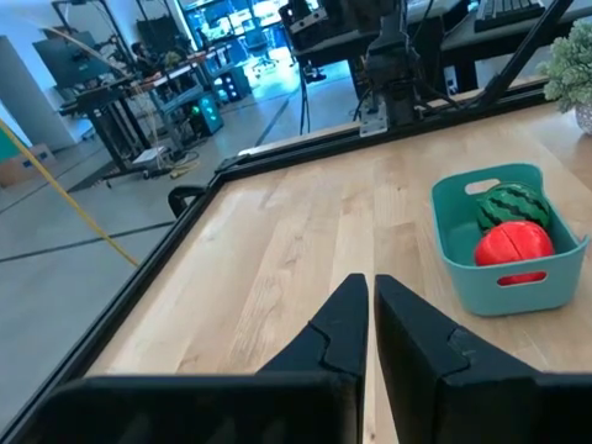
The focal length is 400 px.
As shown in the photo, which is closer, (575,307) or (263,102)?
(575,307)

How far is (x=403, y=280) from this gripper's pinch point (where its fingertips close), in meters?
0.28

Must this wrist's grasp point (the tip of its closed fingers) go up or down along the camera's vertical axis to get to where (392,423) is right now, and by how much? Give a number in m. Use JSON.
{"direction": "down", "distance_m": 0.113}

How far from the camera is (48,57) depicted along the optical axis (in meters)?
3.73

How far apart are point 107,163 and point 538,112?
5213 mm

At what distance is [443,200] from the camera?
1.290 ft

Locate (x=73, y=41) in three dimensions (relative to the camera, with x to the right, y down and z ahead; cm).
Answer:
(-195.1, -159.5, 372.5)

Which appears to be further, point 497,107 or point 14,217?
point 14,217

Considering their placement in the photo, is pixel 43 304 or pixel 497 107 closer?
pixel 497 107

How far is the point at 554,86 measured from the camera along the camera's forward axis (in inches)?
18.08

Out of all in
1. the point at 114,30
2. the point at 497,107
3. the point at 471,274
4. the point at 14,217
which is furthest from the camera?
the point at 14,217

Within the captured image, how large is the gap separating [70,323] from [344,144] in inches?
84.75

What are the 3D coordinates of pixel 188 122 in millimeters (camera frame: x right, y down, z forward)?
(-1261, -1174, 4883)

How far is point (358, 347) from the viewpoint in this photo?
0.07 m

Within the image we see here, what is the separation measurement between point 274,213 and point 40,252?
11.602 feet

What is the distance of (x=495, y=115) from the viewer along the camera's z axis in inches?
25.23

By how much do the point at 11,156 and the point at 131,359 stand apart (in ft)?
20.66

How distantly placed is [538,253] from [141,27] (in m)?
5.08

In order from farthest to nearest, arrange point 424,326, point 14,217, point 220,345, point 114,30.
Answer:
point 14,217
point 114,30
point 220,345
point 424,326

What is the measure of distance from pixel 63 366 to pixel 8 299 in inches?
117.92

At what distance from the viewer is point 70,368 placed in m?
0.41

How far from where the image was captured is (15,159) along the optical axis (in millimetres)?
5568

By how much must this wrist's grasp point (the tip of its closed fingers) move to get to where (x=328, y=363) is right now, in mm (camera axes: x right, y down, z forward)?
(-16, 1, -47)

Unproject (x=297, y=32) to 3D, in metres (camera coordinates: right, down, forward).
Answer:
(0.003, -0.233, 0.494)

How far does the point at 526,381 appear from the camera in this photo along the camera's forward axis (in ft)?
0.12

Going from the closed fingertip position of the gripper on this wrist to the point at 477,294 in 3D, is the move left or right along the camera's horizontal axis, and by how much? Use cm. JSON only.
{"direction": "right", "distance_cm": 11.4}

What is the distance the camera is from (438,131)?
0.67 meters
